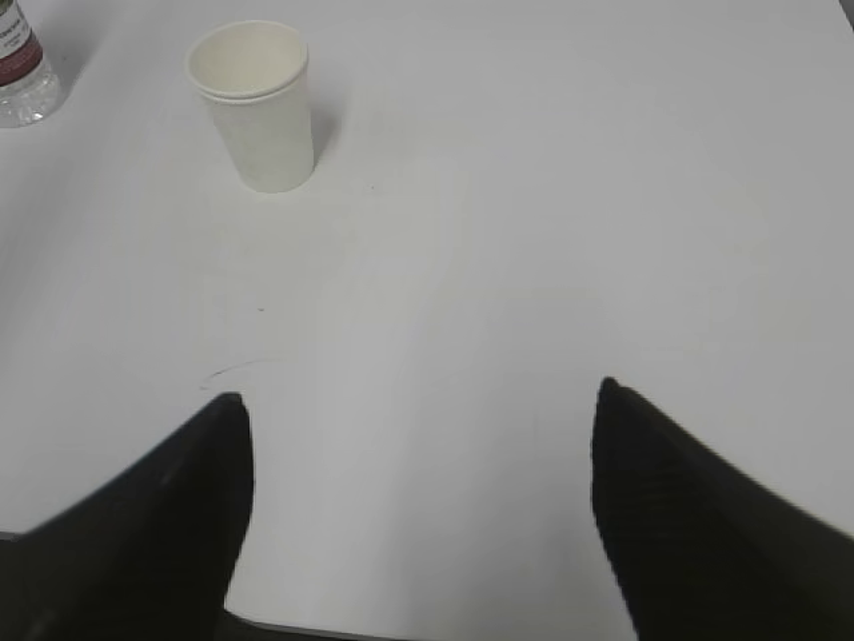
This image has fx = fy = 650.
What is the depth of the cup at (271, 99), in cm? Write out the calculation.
True size ≈ 6.1 cm
Endpoints: (216, 129), (306, 81)
Size in the image = sqrt((306 - 216)^2 + (129 - 81)^2) = 102 px
Depth = focal length * true size / size in the image = 650 * 6.1 / 102 = 38.9 cm
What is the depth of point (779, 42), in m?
0.540
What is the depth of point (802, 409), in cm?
34.8
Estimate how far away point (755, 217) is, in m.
0.428
